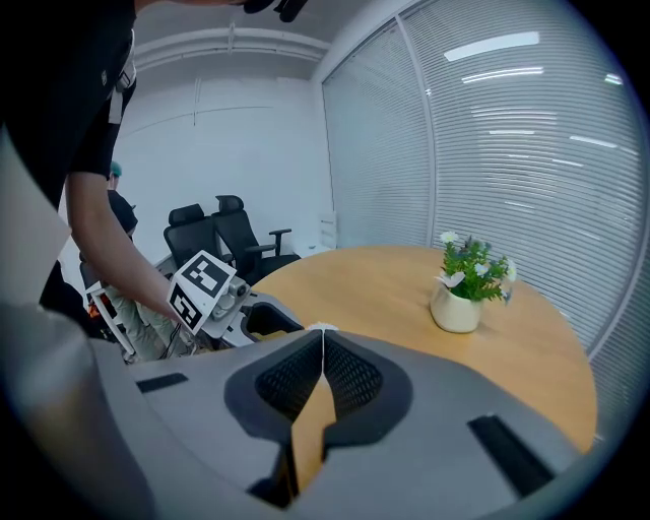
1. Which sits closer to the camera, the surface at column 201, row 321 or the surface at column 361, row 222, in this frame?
the surface at column 201, row 321
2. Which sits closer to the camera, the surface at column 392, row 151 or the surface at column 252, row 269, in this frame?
the surface at column 392, row 151
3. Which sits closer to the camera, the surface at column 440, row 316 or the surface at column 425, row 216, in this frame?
the surface at column 440, row 316
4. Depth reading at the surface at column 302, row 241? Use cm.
187.9 cm
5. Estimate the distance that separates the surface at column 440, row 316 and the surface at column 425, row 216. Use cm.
74.6 cm
